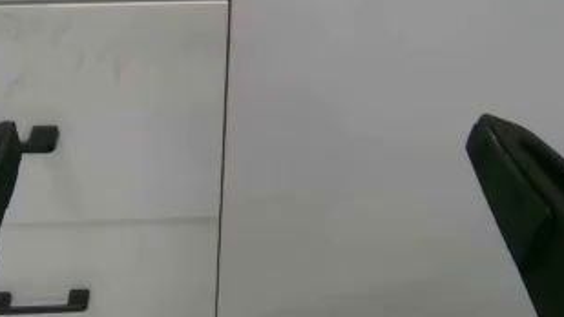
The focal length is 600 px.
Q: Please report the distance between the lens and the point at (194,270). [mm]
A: 595
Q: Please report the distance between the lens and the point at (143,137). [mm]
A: 478
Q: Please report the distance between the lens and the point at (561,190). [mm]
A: 115
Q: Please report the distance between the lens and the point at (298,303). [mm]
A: 657
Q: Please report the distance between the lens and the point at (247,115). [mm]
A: 483
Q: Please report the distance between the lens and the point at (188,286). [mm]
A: 610
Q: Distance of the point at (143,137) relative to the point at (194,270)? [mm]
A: 177
